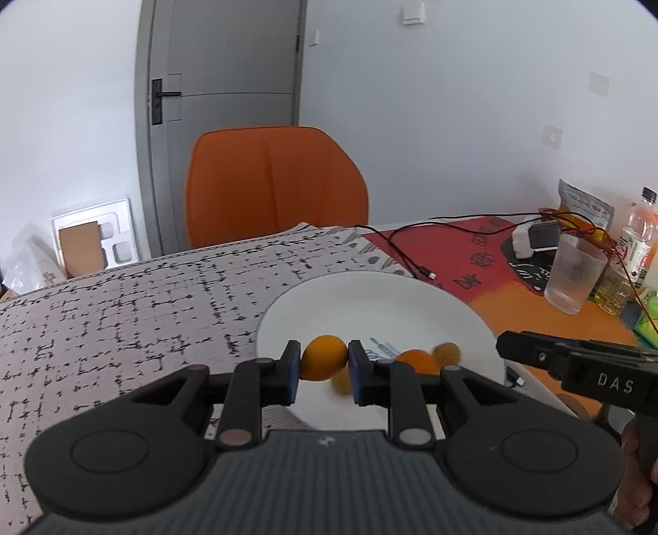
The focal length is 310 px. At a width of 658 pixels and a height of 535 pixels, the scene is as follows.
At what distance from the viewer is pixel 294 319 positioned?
27.4cm

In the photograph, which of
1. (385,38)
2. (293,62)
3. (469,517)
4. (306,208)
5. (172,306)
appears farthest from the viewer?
(293,62)

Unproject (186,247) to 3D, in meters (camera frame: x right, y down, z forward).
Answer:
(-0.780, -0.154, 1.590)

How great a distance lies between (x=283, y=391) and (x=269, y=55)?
5.747 ft

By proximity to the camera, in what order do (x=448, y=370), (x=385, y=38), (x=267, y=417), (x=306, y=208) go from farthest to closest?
(x=385, y=38) > (x=306, y=208) > (x=267, y=417) > (x=448, y=370)

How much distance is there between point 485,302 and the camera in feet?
1.229

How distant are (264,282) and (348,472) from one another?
0.323 m

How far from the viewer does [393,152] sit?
106.6 cm

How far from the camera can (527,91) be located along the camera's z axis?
1.826 ft

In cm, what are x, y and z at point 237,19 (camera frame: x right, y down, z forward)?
(-45.8, -131.8, 111.8)

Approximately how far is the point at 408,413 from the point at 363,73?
52.24 inches

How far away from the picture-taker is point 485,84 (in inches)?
25.81

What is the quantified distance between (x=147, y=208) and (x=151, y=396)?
1622 millimetres

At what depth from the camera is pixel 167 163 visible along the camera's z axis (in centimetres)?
133.7

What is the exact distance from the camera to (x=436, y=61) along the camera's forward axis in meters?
0.764

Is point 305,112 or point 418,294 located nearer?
point 418,294

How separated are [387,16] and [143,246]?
160.9 cm

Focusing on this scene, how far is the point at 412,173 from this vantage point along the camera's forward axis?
1015 mm

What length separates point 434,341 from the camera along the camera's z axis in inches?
11.07

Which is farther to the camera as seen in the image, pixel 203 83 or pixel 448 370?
pixel 203 83

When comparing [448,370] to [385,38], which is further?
[385,38]

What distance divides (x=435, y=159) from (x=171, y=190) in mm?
1270

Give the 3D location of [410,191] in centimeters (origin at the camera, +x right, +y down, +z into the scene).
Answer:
(30.3, -29.9, 104.3)
